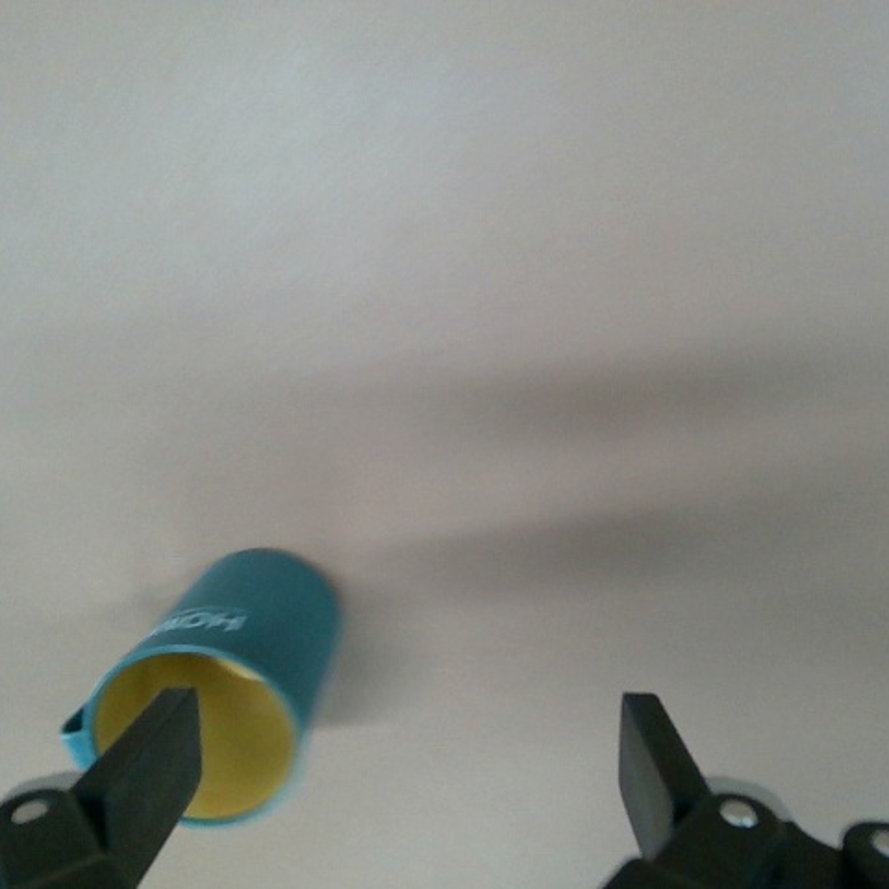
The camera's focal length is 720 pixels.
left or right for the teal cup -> left
